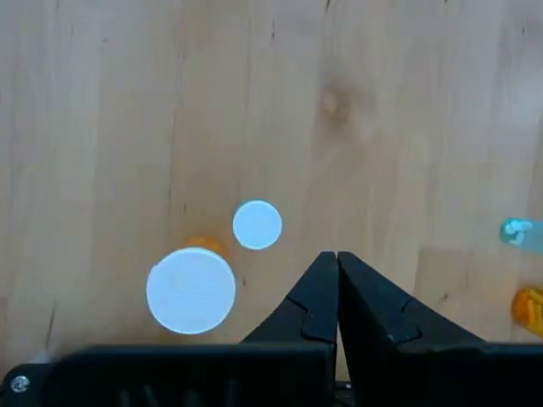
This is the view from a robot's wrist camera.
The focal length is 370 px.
the white cap near (189, 284) width across (cm) ... 4
the white cap near (189, 284) camera range (cm) ... 19
